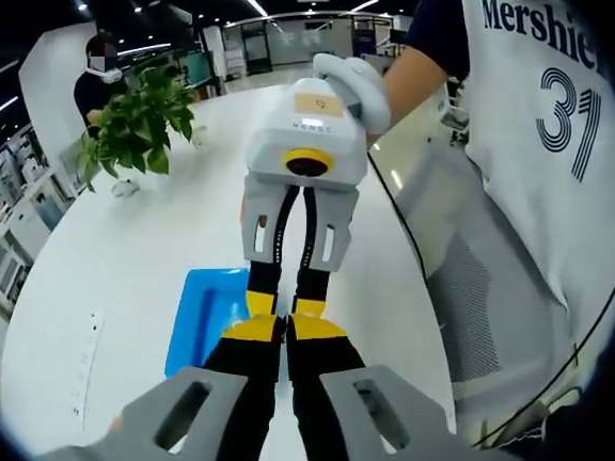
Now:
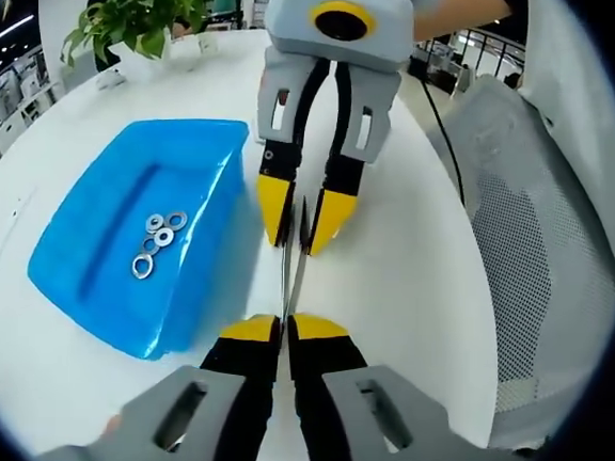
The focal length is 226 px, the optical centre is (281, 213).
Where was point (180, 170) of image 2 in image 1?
[230, 292]
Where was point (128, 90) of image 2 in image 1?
[148, 202]
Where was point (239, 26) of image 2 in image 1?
[217, 86]
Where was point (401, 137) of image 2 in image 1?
[372, 217]
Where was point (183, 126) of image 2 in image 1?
[227, 273]
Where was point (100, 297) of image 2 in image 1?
hidden
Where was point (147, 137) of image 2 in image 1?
[203, 278]
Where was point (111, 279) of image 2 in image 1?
hidden
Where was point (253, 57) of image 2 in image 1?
[243, 147]
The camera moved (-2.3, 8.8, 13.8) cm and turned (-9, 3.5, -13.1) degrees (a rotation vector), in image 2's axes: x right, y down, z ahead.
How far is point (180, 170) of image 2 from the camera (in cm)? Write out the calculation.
Match in image 1: (230, 292)
Lens distortion: too large to triangulate
Depth ≈ 19.8 cm
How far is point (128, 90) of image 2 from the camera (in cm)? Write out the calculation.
Match in image 1: (148, 202)
Lens distortion: too large to triangulate
Depth ≈ 38.2 cm
